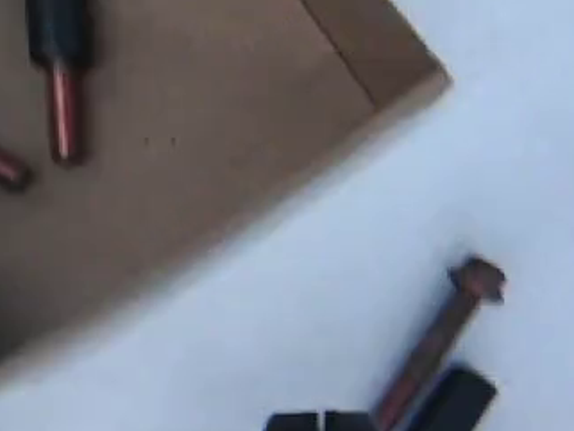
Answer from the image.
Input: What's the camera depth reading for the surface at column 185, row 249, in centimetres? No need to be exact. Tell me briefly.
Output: About 25cm from the camera.
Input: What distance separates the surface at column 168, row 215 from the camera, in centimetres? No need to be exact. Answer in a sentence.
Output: It's 26cm away.
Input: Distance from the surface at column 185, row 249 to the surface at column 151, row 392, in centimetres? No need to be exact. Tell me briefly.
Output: Approximately 4cm.
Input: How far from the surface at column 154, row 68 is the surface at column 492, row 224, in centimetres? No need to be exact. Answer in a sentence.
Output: It's about 12cm.
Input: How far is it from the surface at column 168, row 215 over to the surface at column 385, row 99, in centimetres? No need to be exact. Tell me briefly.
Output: Close to 7cm.
